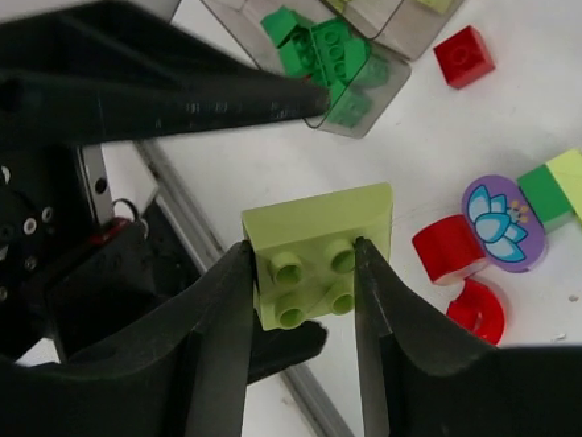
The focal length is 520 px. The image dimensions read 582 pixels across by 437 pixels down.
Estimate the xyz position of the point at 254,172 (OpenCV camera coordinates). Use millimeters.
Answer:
(-36, -46, 523)

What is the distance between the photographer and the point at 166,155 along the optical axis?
62.8cm

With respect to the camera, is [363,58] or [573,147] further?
[363,58]

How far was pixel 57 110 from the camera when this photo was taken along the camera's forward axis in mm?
124

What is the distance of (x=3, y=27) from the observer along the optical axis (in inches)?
5.29

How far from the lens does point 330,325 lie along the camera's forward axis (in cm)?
8.7

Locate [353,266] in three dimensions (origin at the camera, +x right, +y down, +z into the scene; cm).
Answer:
(1.7, 1.3, 14.6)

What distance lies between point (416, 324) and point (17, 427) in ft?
0.215

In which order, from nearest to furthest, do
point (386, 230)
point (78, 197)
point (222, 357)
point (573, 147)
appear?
point (222, 357)
point (386, 230)
point (78, 197)
point (573, 147)

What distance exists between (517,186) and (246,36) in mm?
310

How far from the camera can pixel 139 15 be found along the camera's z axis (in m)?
0.164

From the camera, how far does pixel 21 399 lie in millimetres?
34

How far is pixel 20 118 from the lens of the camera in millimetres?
121

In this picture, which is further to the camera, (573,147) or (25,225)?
(573,147)

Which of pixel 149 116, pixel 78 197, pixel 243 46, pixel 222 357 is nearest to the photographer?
pixel 222 357

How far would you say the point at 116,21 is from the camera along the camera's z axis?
0.167m

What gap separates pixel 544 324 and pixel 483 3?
0.753ft

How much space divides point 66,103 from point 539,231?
10.82 inches

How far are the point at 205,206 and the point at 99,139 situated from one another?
448 mm

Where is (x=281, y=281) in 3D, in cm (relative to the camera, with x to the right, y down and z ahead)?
(-0.2, 1.3, 11.0)

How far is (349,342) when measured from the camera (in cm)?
7.8

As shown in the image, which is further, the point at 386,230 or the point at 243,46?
the point at 243,46
